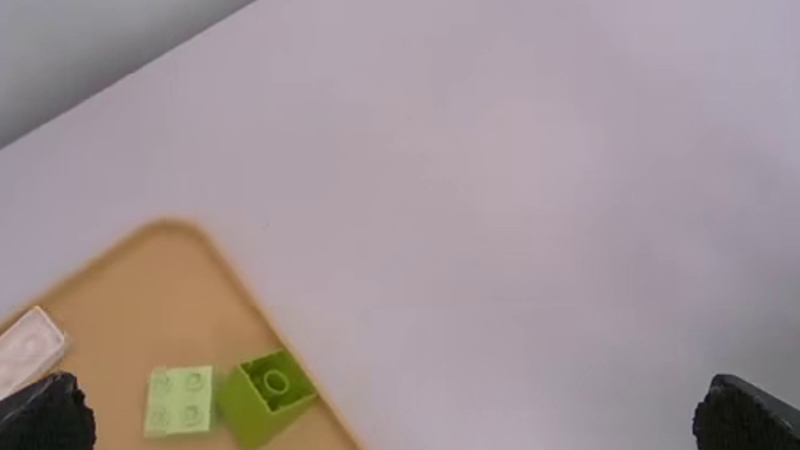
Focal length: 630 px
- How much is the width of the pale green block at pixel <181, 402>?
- The pale green block at pixel <181, 402>: about 3.4 centimeters.
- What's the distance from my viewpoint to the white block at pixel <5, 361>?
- About 33.7 centimeters from the camera.
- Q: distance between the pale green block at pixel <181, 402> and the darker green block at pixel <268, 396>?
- Somewhere around 4.6 centimeters.
